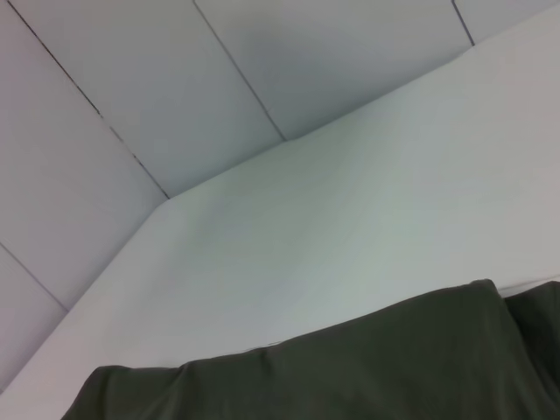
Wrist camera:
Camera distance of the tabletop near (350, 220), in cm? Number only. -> 63.4
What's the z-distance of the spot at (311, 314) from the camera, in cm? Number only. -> 52.0
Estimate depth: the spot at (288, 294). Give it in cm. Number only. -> 57.7
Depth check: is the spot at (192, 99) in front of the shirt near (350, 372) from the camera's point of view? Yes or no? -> No.
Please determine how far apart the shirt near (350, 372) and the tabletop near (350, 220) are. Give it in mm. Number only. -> 247
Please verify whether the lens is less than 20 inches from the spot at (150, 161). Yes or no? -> No.
